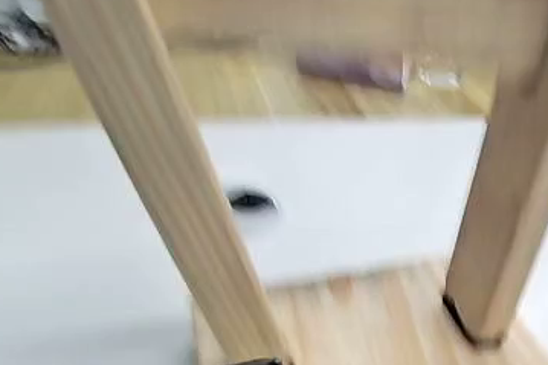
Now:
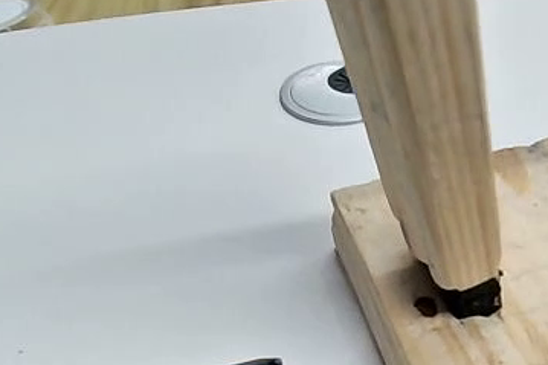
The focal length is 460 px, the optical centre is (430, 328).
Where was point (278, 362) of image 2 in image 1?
on the gripper
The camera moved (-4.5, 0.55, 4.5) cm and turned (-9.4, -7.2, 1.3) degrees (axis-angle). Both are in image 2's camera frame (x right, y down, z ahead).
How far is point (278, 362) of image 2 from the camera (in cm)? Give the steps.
Match in image 1: it moves with the camera, so can't triangulate
Depth ~ 9.2 cm
